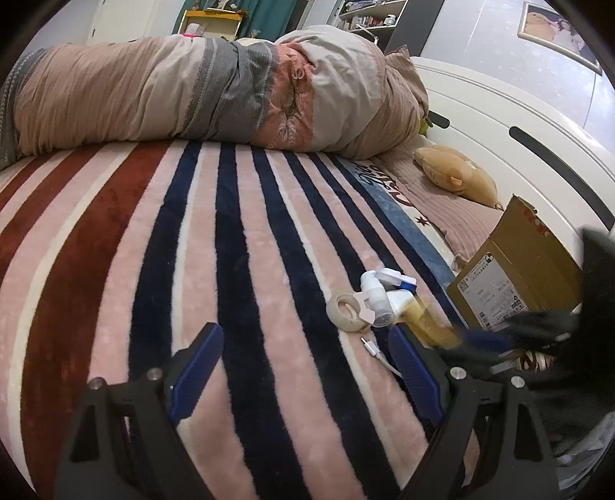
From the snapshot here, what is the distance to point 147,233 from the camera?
199mm

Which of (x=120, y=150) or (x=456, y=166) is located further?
(x=456, y=166)

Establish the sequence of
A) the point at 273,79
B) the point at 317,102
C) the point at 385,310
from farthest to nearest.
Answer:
the point at 317,102 → the point at 273,79 → the point at 385,310

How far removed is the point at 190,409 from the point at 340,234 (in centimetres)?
27.6

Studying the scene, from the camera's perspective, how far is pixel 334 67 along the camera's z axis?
0.358 metres

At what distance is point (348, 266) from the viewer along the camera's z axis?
0.267 m

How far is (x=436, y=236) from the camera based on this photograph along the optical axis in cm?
41.7

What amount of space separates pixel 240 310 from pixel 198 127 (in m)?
0.379

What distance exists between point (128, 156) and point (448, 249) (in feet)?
2.003

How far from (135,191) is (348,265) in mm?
290

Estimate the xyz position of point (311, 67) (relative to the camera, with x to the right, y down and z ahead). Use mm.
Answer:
(9, -393, 362)

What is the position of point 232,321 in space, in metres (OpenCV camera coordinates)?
(-0.057, 0.047, 0.170)

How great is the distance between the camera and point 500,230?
0.697 feet

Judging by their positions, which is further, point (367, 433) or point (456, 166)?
point (456, 166)

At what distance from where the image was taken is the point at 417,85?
1.652ft

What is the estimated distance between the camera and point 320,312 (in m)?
0.206

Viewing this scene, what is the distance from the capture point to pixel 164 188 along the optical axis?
0.263 metres
